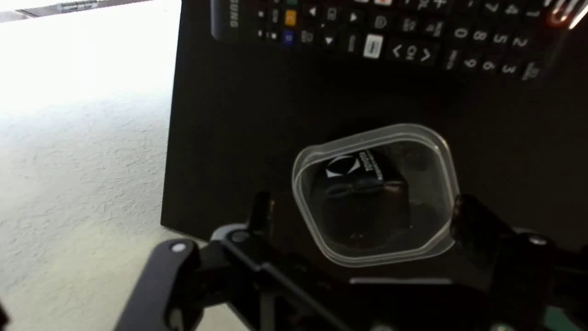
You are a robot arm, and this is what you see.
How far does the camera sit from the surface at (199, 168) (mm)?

241 mm

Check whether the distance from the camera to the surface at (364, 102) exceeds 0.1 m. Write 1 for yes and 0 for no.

1

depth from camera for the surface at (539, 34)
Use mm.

147 mm

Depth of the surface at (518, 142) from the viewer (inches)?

7.6 in

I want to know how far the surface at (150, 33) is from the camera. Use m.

0.541 m

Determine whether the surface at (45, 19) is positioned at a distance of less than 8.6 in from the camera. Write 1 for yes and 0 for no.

0

